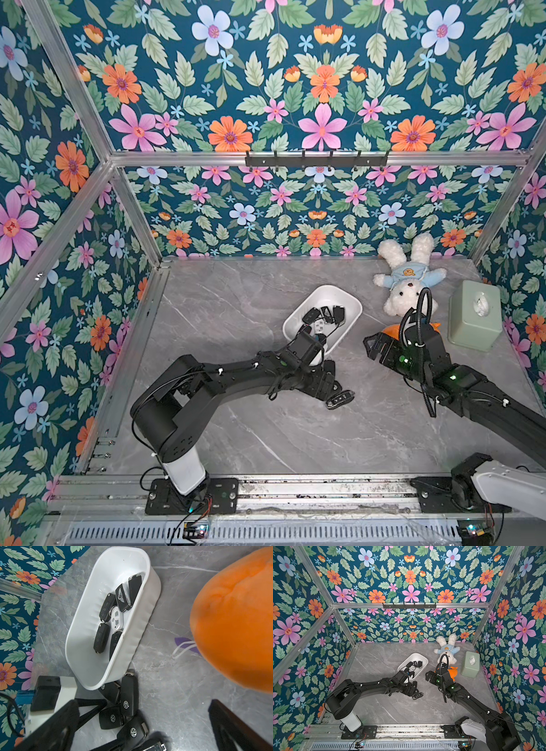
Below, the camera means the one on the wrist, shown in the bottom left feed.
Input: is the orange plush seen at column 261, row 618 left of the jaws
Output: No
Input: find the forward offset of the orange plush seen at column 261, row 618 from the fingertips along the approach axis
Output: 0.024m
